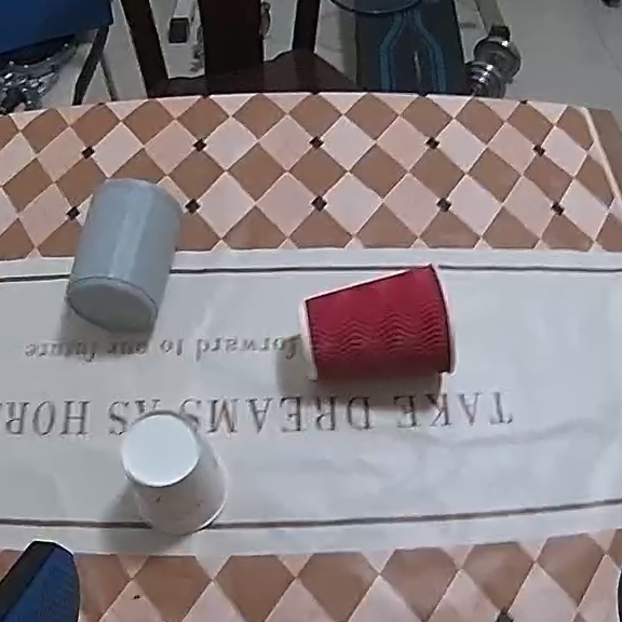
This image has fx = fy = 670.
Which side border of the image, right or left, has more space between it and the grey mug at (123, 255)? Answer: right
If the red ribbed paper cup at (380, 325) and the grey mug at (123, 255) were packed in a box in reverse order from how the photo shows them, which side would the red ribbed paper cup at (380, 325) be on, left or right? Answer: left
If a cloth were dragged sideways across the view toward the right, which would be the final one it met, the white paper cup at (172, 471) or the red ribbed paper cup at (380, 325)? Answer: the red ribbed paper cup
